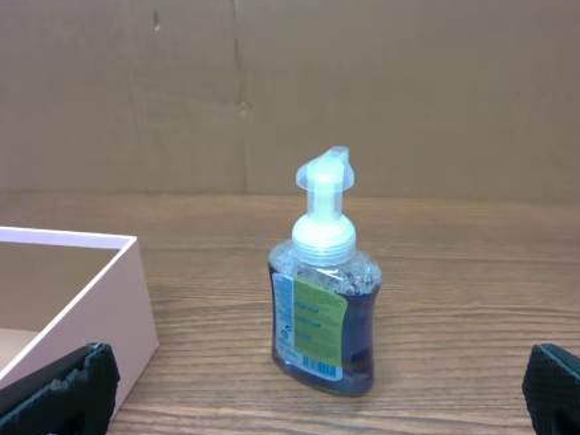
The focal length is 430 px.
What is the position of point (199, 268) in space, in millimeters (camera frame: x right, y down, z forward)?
(-96, 55, 469)

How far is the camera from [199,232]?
54.1cm

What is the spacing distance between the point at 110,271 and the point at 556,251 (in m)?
0.470

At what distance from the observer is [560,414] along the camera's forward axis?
0.079 metres

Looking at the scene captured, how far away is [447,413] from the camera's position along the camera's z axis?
29.5 cm

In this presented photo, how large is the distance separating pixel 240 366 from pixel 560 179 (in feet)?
1.724

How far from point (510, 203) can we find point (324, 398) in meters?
0.437

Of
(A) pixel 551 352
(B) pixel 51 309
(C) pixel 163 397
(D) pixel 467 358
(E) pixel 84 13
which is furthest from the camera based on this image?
(E) pixel 84 13

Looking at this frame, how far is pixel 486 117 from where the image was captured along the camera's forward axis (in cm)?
56.3

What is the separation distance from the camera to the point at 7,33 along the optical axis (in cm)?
56.6

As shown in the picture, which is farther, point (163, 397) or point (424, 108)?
point (424, 108)

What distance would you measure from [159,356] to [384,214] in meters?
0.342

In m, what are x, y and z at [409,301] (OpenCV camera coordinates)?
(0.115, 0.081, 0.407)

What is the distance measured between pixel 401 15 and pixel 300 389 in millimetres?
443

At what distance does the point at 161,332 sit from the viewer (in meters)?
0.379

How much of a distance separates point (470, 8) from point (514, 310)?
0.361 metres

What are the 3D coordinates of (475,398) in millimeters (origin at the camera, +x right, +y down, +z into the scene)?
(135, 131, 305)

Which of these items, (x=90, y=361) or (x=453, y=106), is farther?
(x=453, y=106)

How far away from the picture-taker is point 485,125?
56.8 cm

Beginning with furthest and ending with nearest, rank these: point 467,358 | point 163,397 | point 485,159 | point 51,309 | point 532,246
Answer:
point 485,159
point 532,246
point 51,309
point 467,358
point 163,397

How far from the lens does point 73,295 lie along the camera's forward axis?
350mm

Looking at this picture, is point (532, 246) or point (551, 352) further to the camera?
point (532, 246)

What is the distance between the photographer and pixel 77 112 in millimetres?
606
